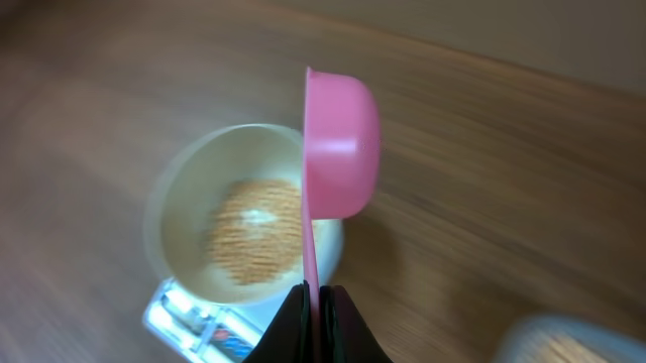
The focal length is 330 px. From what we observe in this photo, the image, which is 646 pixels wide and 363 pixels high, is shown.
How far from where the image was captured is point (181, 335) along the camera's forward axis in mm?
334

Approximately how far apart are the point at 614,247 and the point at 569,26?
9.39 inches

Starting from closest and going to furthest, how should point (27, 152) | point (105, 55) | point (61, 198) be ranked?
point (61, 198)
point (27, 152)
point (105, 55)

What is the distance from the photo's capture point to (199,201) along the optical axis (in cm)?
33.9

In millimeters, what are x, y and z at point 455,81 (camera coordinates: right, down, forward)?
(175, -129, 420)

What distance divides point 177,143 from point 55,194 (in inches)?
7.49

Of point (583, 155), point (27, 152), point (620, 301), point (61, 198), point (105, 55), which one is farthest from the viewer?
point (105, 55)

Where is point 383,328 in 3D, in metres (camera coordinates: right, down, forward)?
(0.062, 0.144, 0.318)

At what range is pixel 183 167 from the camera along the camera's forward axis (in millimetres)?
317

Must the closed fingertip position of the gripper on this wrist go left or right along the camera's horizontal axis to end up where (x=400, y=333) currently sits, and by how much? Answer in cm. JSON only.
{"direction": "right", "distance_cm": 7.8}

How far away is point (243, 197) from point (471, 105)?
0.967 ft

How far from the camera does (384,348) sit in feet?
1.020

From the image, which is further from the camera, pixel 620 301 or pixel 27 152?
pixel 27 152

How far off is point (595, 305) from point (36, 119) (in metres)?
0.787

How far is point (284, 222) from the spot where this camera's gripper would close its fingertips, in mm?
242

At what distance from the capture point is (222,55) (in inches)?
20.43

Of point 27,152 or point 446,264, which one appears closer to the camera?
point 446,264

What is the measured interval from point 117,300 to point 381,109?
39.4 cm

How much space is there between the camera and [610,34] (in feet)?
1.121

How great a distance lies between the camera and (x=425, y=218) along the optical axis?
1.165 ft

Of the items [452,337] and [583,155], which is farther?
[583,155]

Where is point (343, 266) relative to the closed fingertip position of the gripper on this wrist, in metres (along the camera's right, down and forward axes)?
(0.026, 0.056, 0.253)

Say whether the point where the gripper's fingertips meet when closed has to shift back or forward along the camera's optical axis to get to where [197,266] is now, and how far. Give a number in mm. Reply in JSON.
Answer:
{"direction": "forward", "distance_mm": 214}

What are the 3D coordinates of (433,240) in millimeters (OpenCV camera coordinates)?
(120, 63, 344)

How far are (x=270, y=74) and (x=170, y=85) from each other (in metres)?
0.165

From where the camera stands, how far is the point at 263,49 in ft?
1.664

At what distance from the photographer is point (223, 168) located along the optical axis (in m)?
0.346
